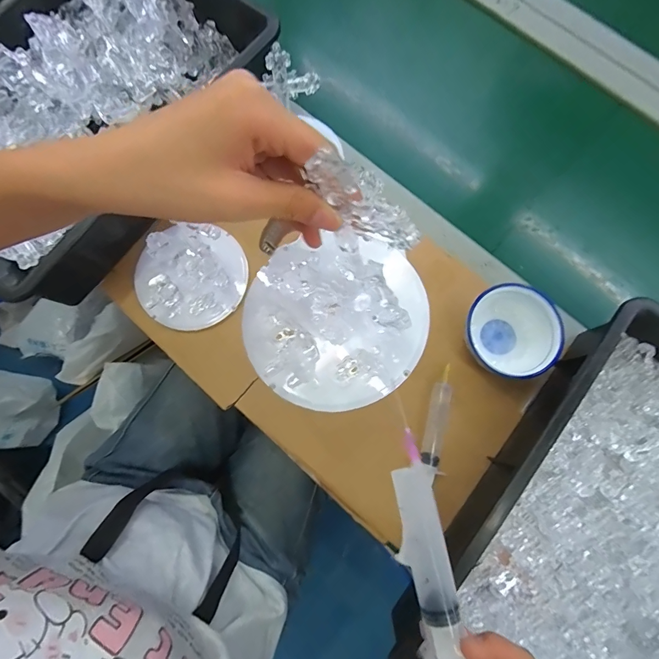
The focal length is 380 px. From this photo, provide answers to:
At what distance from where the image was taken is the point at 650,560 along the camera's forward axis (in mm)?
372

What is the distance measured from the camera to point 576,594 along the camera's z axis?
37.6 cm

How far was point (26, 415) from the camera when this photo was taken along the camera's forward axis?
1061mm

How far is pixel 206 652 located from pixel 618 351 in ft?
1.592

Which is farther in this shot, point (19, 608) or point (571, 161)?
point (571, 161)

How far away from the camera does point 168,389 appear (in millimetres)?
520

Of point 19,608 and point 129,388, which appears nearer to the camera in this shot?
point 19,608

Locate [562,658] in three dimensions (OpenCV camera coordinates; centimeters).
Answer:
(21.5, 30.3, 35.0)

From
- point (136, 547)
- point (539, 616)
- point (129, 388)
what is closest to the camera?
point (539, 616)

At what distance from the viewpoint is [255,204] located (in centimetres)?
17.9

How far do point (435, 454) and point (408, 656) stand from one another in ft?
0.555

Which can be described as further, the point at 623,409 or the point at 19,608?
the point at 623,409

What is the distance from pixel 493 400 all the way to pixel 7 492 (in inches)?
38.38

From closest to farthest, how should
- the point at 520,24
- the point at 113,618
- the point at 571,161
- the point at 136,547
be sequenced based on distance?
the point at 113,618
the point at 136,547
the point at 520,24
the point at 571,161

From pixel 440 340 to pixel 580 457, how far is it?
0.618 ft

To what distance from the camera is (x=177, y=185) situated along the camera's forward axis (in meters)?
0.162

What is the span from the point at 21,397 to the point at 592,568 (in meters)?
1.260

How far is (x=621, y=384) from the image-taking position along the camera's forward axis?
39.8 centimetres

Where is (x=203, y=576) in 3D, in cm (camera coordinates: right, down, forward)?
(-14.0, 27.4, 42.1)

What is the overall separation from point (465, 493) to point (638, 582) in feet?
0.572

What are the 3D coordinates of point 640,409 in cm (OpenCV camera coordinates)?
(32.1, 8.3, 39.2)

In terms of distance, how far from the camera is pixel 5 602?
8.87 inches

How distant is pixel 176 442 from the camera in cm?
50.4
